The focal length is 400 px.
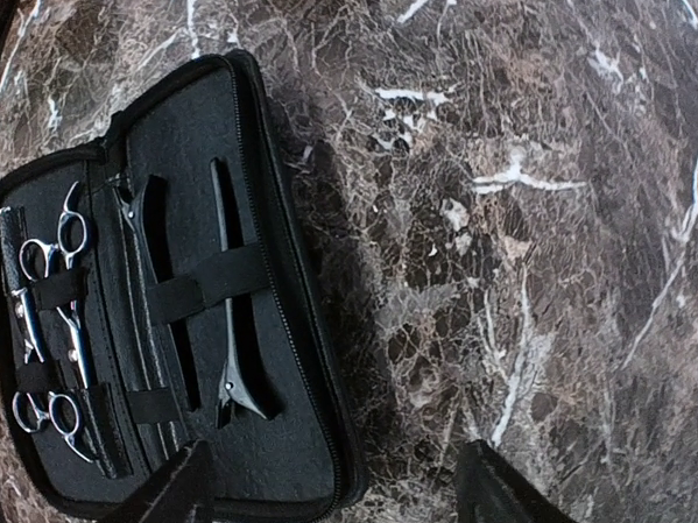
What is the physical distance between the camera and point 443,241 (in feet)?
0.642

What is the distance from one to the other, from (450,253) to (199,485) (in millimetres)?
156

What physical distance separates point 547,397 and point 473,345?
0.173ft

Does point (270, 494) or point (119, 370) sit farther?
point (119, 370)

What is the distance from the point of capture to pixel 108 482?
17.5 cm

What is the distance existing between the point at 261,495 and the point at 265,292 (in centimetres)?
9.6

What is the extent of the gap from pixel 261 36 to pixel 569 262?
21.9 cm

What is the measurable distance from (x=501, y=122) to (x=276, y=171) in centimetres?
12.9

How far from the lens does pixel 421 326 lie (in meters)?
0.191

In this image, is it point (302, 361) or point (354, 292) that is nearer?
point (302, 361)

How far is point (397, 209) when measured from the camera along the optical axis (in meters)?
0.198

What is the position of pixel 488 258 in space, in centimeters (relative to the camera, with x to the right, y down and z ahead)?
(7.1, -0.2, 19.5)

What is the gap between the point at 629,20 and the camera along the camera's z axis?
21.3 centimetres

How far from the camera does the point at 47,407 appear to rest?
178 millimetres

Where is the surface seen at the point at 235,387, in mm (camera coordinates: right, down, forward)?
(-44, 50, 148)

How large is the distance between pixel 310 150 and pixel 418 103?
0.065 meters

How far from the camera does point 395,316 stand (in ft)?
0.630

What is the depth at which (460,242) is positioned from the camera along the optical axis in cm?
19.6

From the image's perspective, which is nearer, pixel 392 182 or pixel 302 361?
pixel 302 361

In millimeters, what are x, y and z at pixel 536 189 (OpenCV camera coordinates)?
(102, -39, 198)

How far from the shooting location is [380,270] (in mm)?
194
